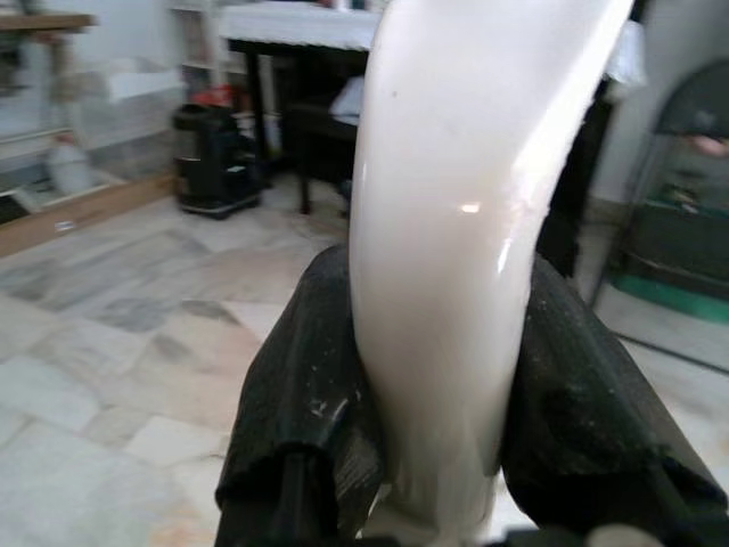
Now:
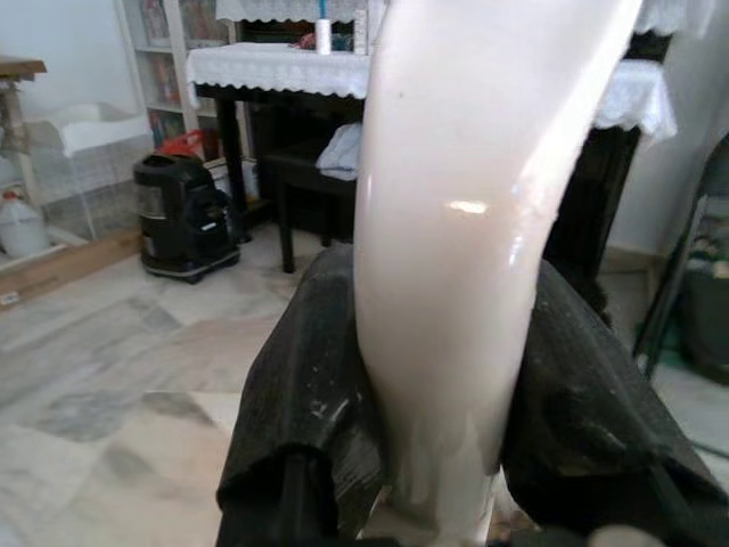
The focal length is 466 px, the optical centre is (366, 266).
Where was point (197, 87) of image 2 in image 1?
[229, 41]
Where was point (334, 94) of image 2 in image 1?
[351, 48]
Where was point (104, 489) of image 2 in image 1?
[154, 364]
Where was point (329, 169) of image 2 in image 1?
[345, 115]
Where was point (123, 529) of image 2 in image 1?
[170, 391]
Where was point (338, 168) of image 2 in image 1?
[353, 114]
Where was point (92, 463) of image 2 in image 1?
[144, 346]
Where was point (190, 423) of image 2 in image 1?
[221, 323]
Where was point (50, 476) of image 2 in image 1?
[112, 354]
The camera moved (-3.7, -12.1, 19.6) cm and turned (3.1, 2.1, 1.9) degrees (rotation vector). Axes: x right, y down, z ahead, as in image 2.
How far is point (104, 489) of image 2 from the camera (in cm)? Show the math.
Match in image 1: (154, 364)
Lens distortion: small
Corrected for the turn = (154, 364) rotated by (-3.1, -2.1, -1.9) degrees = (134, 400)
Parallax in y = 400 - 489 = -89 px
Pixels from centre = 400 - 266 = 134 px
Depth = (focal length * move down - pixels from centre * move ahead) / parallax = (466 * (-12.1) - 134 * 19.6) / (-89) = (-5638.6 - 2626.4) / (-89) = -8265 / (-89) = 92.9 cm
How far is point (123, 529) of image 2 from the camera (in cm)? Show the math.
Match in image 1: (170, 391)
Lens distortion: small
Corrected for the turn = (170, 391) rotated by (-3.1, -2.1, -1.9) degrees = (151, 428)
Parallax in y = 428 - 529 = -101 px
Pixels from centre = 428 - 266 = 162 px
Depth = (focal length * move down - pixels from centre * move ahead) / parallax = (466 * (-12.1) - 162 * 19.6) / (-101) = (-5638.6 - 3175.2) / (-101) = -8813.8 / (-101) = 87.3 cm
